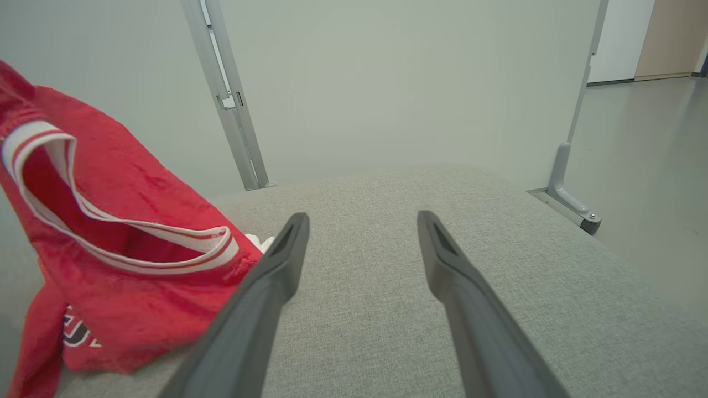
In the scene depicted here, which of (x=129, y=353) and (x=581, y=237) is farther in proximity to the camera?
(x=581, y=237)

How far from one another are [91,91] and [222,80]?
31.2 cm

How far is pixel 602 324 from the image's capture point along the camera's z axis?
21.0 cm

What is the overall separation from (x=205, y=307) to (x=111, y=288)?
0.07 meters

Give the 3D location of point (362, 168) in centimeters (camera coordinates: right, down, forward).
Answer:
(3.1, -9.3, 83.1)

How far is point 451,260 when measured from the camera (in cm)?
8.0

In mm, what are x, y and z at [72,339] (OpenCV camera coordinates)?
(-215, 107, 196)

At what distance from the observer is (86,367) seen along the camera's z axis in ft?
0.64

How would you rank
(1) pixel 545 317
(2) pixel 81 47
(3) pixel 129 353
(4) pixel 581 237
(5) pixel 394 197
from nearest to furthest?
(3) pixel 129 353 → (1) pixel 545 317 → (4) pixel 581 237 → (5) pixel 394 197 → (2) pixel 81 47

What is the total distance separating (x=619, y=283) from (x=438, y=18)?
26.56 inches

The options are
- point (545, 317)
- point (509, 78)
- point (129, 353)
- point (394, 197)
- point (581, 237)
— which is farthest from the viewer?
point (509, 78)

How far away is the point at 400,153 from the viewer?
824 millimetres

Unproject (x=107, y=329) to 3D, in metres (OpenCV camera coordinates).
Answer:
(-0.177, 0.094, 0.188)

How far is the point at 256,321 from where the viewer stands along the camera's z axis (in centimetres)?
6.4

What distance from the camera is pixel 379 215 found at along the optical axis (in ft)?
1.19

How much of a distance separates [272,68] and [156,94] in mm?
290

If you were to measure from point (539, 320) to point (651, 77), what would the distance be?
412.1 centimetres

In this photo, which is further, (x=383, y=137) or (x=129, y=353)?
(x=383, y=137)

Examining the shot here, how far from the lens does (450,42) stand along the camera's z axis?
2.263 feet

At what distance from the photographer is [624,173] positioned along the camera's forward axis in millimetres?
1111

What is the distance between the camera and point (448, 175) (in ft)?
1.52

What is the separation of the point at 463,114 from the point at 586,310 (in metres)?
0.67

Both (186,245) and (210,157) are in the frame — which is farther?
(210,157)
